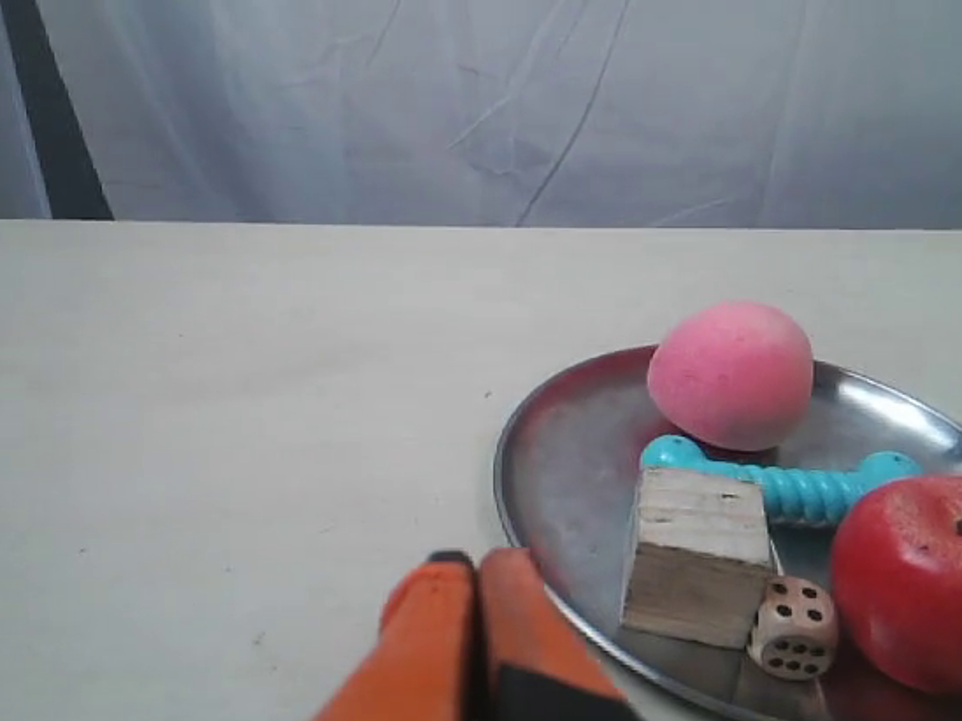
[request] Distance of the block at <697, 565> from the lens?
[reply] 33.1 centimeters
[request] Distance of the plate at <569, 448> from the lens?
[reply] 44.8 centimeters
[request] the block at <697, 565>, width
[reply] 5.2 centimeters
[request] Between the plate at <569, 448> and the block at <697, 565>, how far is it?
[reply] 12.8 centimeters
